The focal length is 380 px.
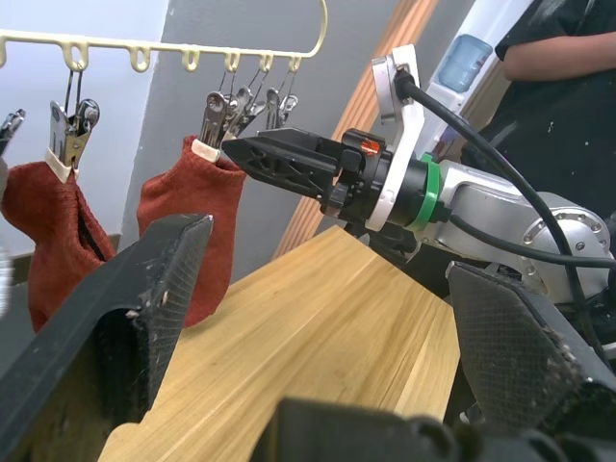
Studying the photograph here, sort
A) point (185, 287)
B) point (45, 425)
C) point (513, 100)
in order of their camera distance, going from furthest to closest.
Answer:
point (513, 100), point (185, 287), point (45, 425)

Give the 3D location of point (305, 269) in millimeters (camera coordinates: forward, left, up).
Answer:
(568, 4, -62)

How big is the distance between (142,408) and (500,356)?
0.238ft

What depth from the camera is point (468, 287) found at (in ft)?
0.326

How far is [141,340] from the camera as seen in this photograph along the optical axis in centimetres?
6.2

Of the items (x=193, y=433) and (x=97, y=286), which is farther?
(x=193, y=433)

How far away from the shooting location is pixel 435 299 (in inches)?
22.34

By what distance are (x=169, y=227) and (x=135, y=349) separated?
2.8 cm

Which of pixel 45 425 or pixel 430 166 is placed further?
pixel 430 166

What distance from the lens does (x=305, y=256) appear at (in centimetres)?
59.7

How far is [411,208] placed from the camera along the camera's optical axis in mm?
246

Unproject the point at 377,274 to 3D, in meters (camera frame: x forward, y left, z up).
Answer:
(0.596, -0.109, -0.074)

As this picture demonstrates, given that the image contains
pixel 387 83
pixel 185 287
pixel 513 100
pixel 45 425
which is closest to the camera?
pixel 45 425

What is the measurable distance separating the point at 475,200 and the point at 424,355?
28.6 centimetres

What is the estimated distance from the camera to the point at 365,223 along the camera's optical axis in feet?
0.838

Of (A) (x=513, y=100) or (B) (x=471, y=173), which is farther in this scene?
(A) (x=513, y=100)

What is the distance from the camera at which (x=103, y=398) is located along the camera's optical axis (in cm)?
6.4

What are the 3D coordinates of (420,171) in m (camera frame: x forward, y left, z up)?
(0.246, -0.073, 0.036)

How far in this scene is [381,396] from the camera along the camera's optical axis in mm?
400

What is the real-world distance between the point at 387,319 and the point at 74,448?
48.0cm

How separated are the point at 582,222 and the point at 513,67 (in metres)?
0.748

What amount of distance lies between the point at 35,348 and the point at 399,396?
409mm

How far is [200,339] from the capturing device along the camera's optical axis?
408 mm
